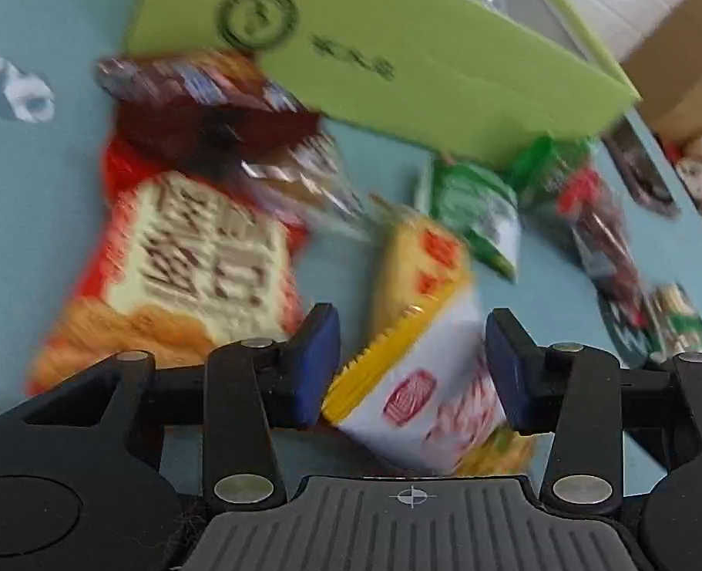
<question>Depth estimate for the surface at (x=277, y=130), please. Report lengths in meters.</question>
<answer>0.191 meters</answer>
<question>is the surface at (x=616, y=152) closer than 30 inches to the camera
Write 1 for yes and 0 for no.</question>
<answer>1</answer>
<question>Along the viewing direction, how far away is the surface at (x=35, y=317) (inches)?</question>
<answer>6.3 inches</answer>
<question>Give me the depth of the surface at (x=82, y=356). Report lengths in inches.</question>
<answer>5.1 inches</answer>
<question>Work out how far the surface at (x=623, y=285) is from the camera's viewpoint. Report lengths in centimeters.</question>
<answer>33.1 centimeters</answer>
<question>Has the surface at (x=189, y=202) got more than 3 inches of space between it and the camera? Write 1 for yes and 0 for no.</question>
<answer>1</answer>
